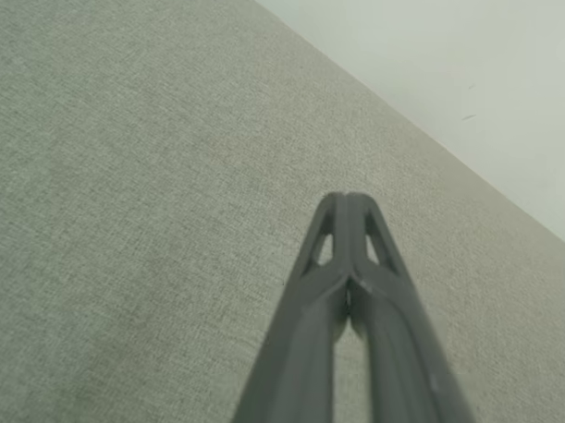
How far off is the spot at pixel [465, 173] from whoever took this picture?
(A) 18.1 inches (B) 33.8 inches (C) 63.3 inches (D) 9.7 inches
A
Need to know the nearer one: the spot at pixel [171, 90] or the spot at pixel [350, 166].
(A) the spot at pixel [171, 90] (B) the spot at pixel [350, 166]
A
Ranking the spot at pixel [6, 343] and the spot at pixel [275, 253] by distance from the camera, which comes out farther?
(A) the spot at pixel [6, 343] (B) the spot at pixel [275, 253]
B
Can you see whether the spot at pixel [30, 348] or the spot at pixel [142, 203] is farther from the camera?
(A) the spot at pixel [30, 348] (B) the spot at pixel [142, 203]
B
